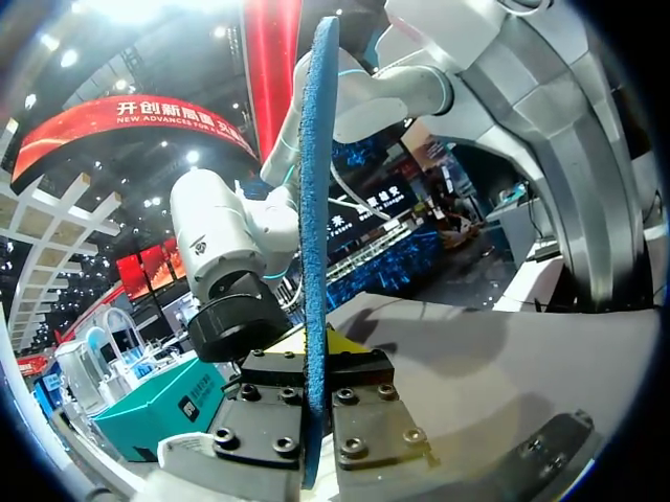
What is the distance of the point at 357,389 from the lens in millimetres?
69

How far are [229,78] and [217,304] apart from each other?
5.125 meters

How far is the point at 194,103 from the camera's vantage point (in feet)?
10.626

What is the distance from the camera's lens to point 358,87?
0.279 meters

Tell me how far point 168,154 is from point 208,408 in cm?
513.4

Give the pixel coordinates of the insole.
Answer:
[317, 209]

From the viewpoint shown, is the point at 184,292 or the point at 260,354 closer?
the point at 260,354

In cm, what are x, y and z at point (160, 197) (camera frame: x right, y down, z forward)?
(-413.1, -132.0, 425.0)

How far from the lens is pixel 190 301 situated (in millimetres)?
4771

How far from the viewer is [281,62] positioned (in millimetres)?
2966

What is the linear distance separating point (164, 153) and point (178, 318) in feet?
13.166

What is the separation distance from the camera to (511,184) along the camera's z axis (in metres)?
0.768

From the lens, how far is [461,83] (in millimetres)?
288

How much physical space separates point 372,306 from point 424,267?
2.302 m

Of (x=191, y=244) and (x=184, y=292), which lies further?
(x=184, y=292)

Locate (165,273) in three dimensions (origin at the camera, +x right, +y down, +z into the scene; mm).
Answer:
(-4228, 610, 4677)

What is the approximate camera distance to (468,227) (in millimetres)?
3016

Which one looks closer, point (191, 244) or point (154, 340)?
point (191, 244)
